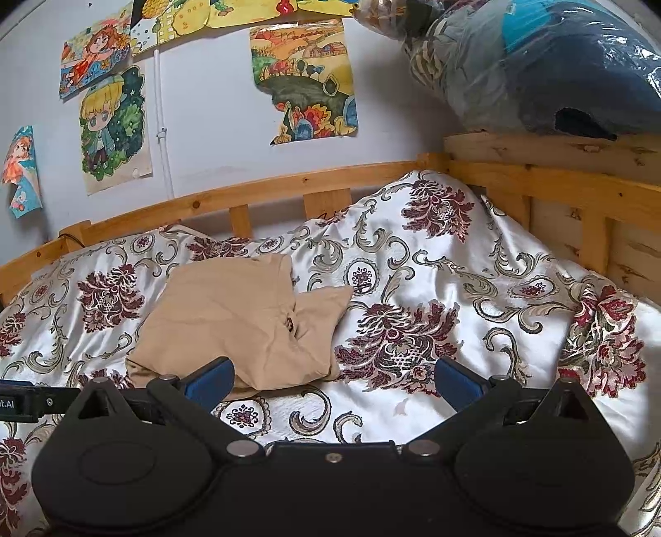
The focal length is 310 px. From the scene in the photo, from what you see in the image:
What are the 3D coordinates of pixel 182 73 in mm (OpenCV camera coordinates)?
(-420, -586, 628)

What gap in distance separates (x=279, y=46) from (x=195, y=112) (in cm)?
29.1

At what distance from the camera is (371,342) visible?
381 mm

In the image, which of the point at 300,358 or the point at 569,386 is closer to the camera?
the point at 569,386

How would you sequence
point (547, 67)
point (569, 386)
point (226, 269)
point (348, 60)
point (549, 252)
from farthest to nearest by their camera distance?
point (348, 60), point (226, 269), point (549, 252), point (547, 67), point (569, 386)

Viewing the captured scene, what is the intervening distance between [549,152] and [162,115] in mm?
910

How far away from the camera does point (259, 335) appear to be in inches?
13.65

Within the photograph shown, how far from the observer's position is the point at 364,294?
488 millimetres

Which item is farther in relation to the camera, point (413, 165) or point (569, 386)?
point (413, 165)

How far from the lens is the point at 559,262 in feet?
1.167

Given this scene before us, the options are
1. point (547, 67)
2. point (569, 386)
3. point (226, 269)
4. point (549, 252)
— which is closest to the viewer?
point (569, 386)

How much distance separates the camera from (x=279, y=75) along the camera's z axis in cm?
67.1

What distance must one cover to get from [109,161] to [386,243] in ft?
2.686

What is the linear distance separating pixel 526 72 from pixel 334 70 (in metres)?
0.545

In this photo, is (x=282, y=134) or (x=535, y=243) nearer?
(x=535, y=243)

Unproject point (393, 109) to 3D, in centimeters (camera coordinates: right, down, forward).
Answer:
(16.0, -48.0, 73.6)

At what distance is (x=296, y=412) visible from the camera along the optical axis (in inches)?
11.74

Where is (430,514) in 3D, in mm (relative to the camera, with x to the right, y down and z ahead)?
(16, 37, 39)

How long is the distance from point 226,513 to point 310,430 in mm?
260

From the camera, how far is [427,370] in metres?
0.316

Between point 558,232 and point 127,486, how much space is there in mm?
561

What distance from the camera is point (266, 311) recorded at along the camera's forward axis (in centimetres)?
39.6

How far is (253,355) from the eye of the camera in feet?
1.034
